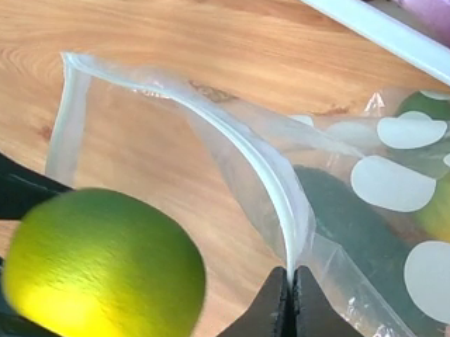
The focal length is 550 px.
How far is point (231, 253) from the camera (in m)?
0.386
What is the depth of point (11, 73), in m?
0.497
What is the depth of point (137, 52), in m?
0.443
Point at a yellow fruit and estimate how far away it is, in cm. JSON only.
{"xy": [100, 267], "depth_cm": 17.8}
